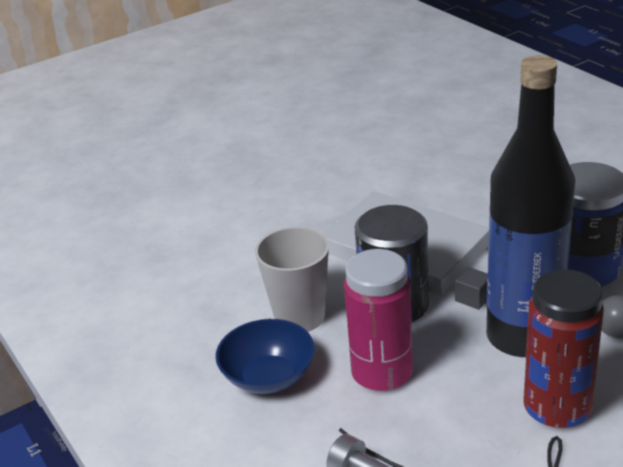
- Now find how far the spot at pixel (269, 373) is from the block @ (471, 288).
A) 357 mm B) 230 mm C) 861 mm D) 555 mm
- B) 230 mm
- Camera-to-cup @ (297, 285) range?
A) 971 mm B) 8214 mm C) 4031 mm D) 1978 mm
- A) 971 mm
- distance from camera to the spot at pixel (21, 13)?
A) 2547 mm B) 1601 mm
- B) 1601 mm
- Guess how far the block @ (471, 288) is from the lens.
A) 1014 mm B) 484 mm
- A) 1014 mm
